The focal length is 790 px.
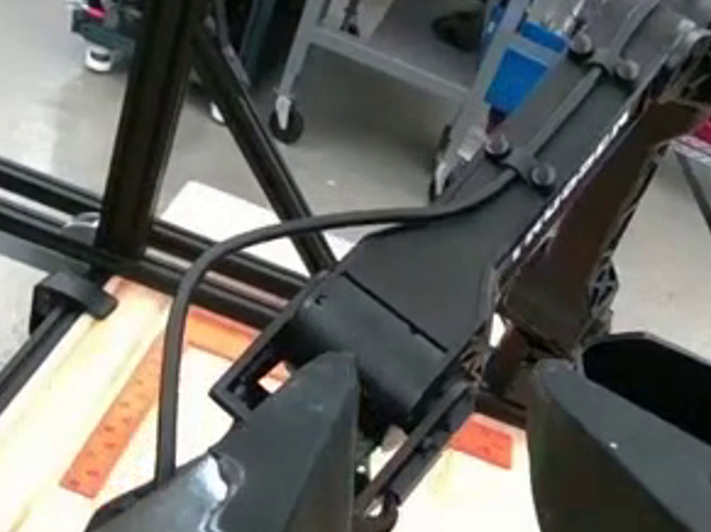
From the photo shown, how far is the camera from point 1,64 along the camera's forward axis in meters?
2.344

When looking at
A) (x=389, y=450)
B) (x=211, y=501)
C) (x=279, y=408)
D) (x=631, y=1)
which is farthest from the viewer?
(x=631, y=1)

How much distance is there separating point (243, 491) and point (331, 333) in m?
0.236

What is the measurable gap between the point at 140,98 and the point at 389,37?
2105mm

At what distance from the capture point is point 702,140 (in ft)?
10.802

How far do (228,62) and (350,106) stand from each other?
7.782 feet

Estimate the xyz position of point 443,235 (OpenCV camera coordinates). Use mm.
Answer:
(36, -13, 320)

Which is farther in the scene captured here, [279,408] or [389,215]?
[389,215]

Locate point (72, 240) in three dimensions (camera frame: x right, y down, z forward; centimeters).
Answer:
(-23.6, -2.2, 65.9)

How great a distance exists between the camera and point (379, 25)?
2.666 meters

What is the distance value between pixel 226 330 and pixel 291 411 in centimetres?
58.7

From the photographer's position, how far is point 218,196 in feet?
2.712

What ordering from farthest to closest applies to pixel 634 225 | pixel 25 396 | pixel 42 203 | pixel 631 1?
pixel 634 225 → pixel 42 203 → pixel 25 396 → pixel 631 1

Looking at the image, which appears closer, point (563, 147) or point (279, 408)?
point (279, 408)

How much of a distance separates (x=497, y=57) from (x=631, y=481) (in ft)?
7.946

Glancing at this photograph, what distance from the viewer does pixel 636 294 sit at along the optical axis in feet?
8.589

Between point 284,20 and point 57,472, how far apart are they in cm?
238.6

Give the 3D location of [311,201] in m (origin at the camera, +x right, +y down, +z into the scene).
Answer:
(-0.127, -0.190, 2.299)

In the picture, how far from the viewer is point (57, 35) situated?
8.566 ft

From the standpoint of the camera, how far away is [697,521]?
63mm

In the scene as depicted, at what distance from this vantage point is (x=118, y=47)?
245.5 centimetres

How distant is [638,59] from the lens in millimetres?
346
